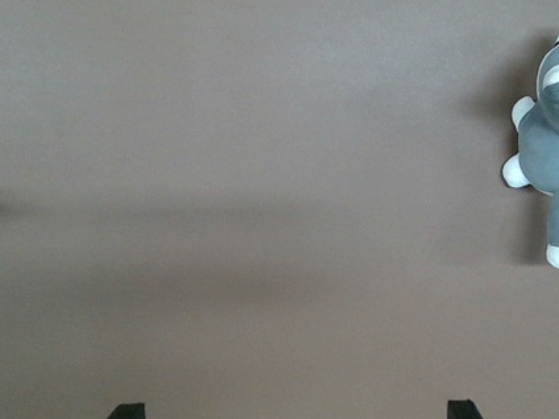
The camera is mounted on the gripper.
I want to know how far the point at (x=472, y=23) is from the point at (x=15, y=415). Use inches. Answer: 31
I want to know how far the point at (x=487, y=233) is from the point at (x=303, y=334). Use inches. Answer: 11
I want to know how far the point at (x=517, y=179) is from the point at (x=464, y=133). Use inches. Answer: 3
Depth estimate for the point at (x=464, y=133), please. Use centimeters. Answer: 62
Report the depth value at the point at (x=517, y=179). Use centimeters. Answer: 61
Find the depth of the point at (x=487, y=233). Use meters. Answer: 0.64
